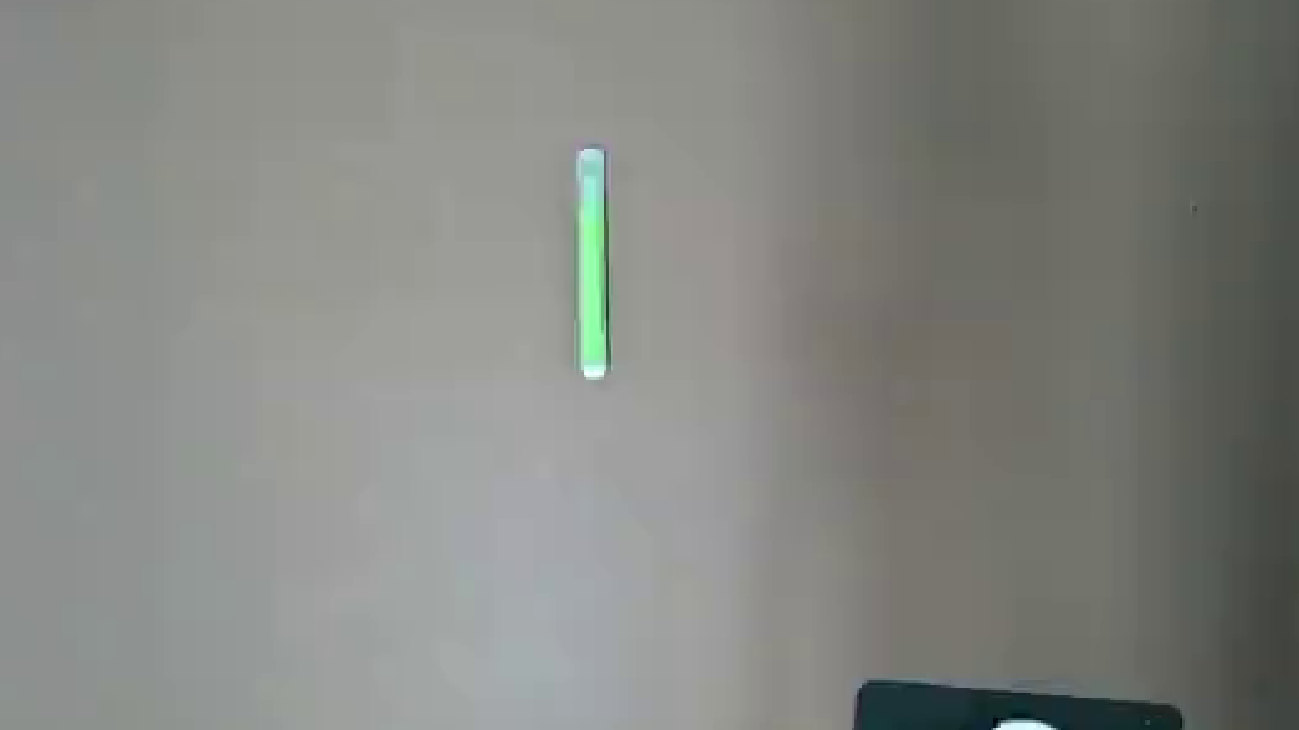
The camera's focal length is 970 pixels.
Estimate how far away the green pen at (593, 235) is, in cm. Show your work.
Real size ≈ 13.6 cm
Opposite edges: (593, 147), (593, 378)
Apparent size = 378 − 147 = 231 px
Depth = focal length × real size / apparent size = 970 × 13.6 / 231 = 57.1 cm
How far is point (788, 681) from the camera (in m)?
0.607
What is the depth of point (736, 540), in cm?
59.6
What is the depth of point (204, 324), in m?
0.583
